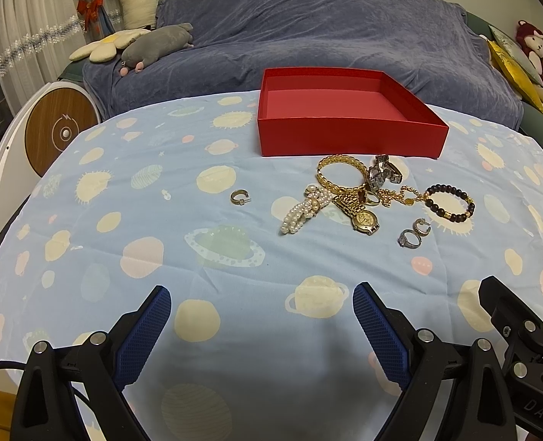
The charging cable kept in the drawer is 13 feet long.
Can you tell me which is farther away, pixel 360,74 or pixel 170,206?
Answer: Pixel 360,74 is further away.
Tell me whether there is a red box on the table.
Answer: Yes, there is.
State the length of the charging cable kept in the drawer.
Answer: 13 feet
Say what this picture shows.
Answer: A table with a patterned light blue cover holds an open red box and several pieces of jewelry, with dark gripper fingers in the foreground.
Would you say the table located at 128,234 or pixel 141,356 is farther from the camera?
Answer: The table located at 128,234 lies farther out.
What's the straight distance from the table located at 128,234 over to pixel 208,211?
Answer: Roughly 3.4 inches.
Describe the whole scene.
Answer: Rings, a beaded bracelet, a gold-colored bangle and other jewelry lie on a light blue cover patterned with pale yellow spots, near an open red box. Behind the table is a seat draped in grey-blue fabric, with soft toys on both sides. Dark gripper fingers reach in from the bottom of the view.
